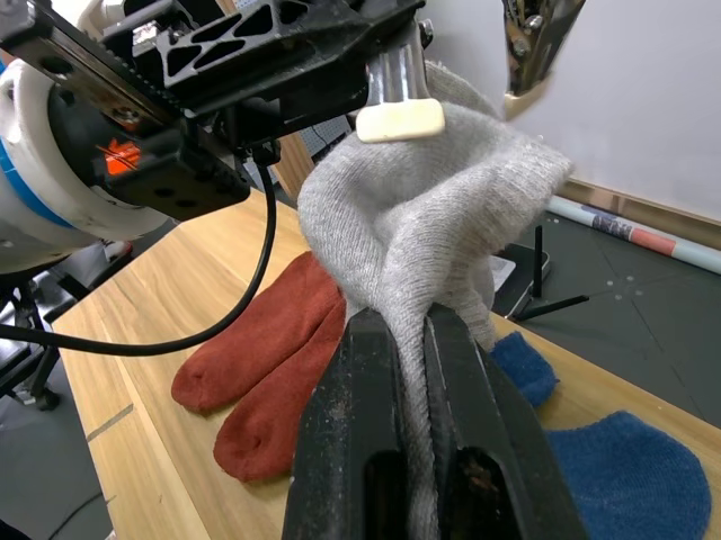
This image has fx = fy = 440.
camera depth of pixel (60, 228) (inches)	6
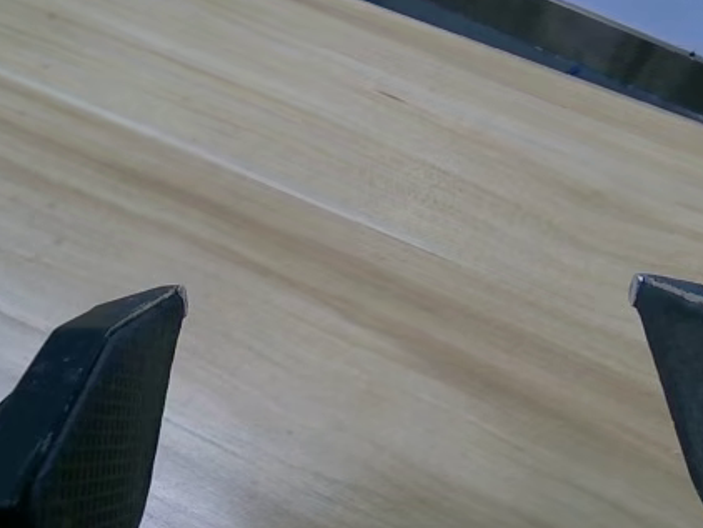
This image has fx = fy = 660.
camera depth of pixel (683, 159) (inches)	11
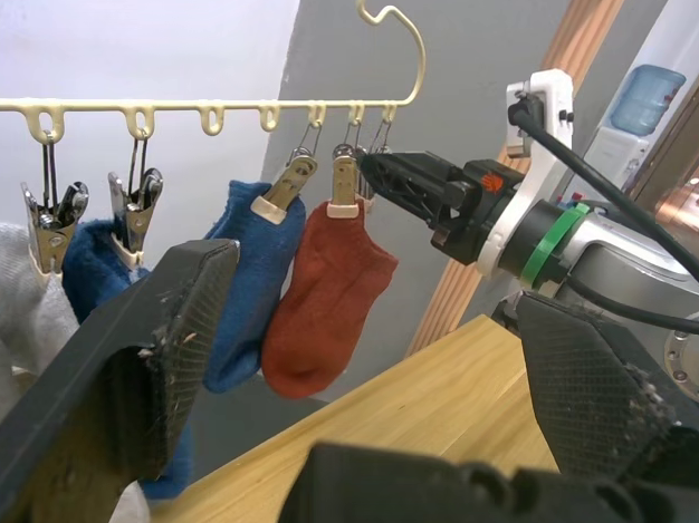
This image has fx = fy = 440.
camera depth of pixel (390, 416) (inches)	17
